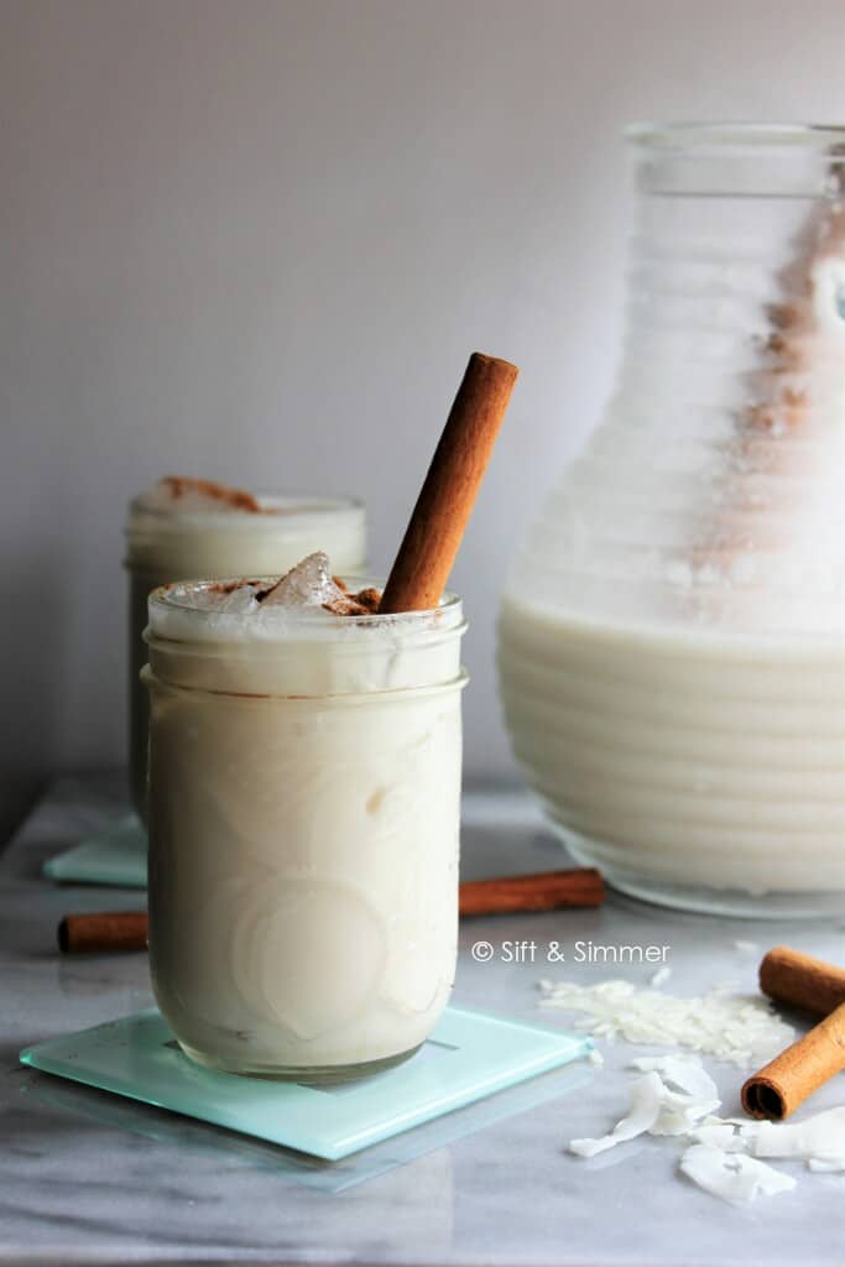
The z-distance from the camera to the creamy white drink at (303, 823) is 610 mm.
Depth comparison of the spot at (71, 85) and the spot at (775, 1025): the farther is the spot at (71, 85).
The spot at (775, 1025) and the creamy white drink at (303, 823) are 146 mm apart.
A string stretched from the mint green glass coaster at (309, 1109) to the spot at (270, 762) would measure 78 mm.
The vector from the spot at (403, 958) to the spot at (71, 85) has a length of 401 mm.
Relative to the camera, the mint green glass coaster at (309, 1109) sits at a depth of 610 mm.
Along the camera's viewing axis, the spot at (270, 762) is 611 mm out.
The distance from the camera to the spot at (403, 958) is 622 mm.
